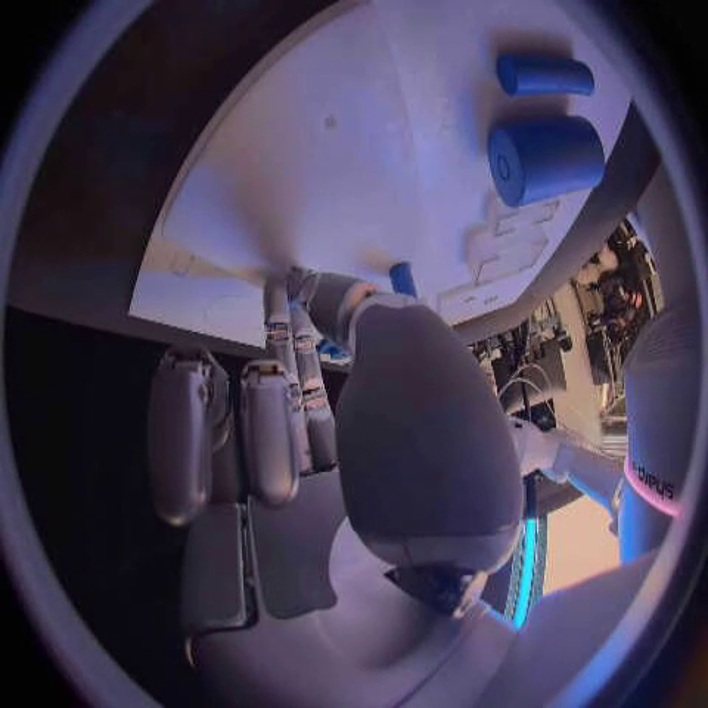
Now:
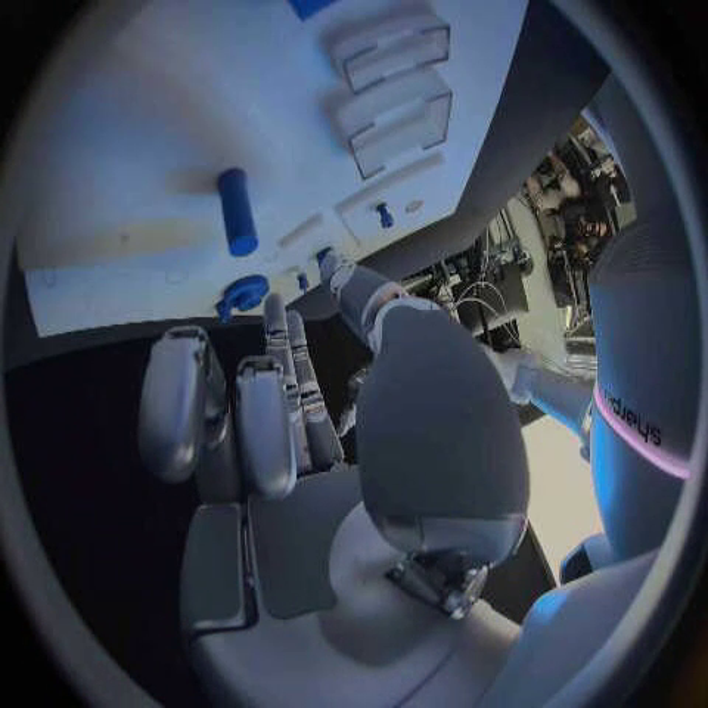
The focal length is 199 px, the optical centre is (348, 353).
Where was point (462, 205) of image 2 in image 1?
[522, 297]
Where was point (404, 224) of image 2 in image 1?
[476, 311]
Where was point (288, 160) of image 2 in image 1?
[429, 260]
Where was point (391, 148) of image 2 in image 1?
[499, 269]
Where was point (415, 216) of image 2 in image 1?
[486, 305]
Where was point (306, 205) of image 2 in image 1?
[421, 292]
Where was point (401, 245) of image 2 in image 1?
[466, 325]
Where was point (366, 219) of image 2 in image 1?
[454, 306]
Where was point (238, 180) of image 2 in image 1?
[407, 272]
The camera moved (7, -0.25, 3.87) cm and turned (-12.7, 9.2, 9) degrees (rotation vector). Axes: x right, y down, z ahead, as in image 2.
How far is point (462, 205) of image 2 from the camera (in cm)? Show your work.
Match in image 1: (522, 297)
Lens distortion: too large to triangulate
Depth by eye ≈ 26.0 cm
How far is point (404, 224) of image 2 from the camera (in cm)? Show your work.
Match in image 1: (476, 311)
Lens distortion: too large to triangulate
Depth by eye ≈ 25.7 cm
